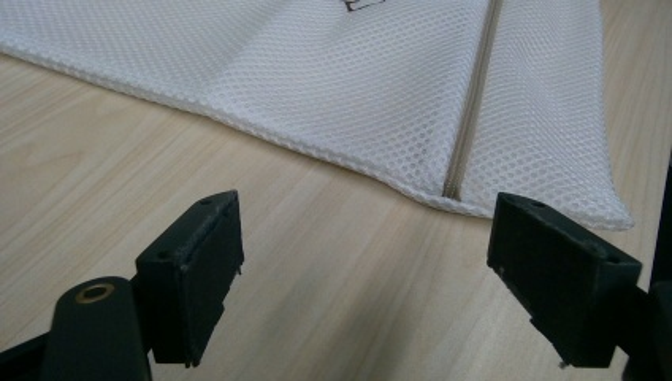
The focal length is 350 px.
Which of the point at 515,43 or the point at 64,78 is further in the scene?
the point at 515,43

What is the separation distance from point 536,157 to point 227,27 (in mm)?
187

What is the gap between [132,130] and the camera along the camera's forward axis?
6.44 inches

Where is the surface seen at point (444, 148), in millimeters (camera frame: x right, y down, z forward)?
(54, -21, 171)

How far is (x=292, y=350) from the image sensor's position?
0.398 ft

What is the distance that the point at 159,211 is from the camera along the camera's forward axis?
144mm

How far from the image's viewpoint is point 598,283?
2.43 inches

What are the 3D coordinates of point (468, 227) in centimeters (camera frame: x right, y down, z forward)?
(5.8, 1.6, 15.0)

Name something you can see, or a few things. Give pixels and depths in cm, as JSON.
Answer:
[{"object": "bag", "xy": [317, 64], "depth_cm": 19.5}]

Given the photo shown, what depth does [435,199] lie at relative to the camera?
154mm

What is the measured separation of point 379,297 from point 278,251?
0.044 metres

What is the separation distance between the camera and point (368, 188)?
157 mm

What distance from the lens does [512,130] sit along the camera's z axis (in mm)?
180

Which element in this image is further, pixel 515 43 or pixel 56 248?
pixel 515 43

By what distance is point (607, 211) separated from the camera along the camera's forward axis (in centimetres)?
15.8

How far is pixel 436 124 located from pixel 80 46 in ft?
0.643

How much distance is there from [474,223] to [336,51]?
12.4 centimetres

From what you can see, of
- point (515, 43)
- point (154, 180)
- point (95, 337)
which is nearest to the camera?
point (95, 337)
